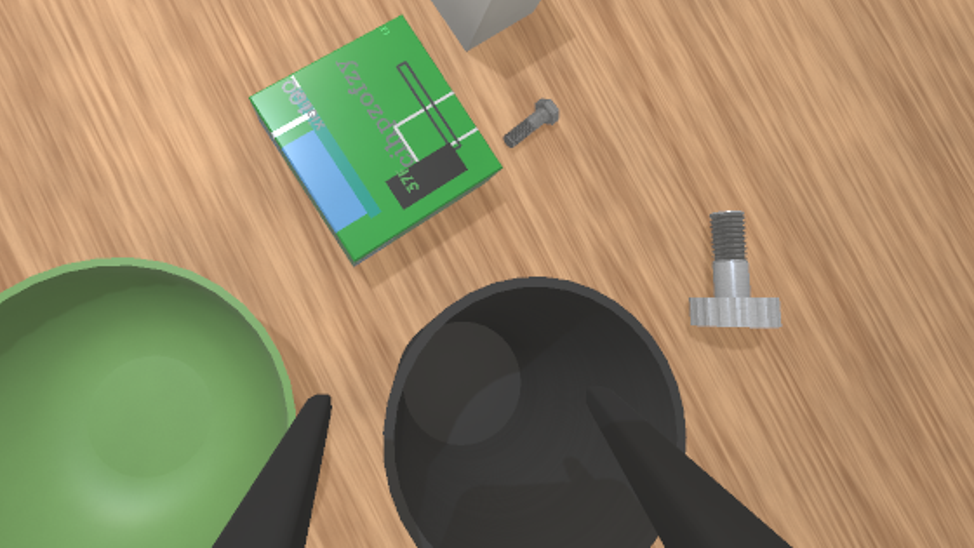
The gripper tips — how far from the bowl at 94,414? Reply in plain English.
The gap is 20.1 centimetres.
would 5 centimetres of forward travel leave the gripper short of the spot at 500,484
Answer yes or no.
Yes
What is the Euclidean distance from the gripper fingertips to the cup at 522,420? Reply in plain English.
16.0 centimetres away.
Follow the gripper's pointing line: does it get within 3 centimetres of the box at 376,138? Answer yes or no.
No
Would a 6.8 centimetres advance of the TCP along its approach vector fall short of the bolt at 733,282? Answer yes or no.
Yes
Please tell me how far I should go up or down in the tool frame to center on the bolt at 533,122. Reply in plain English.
I'd say 4.1 centimetres up.
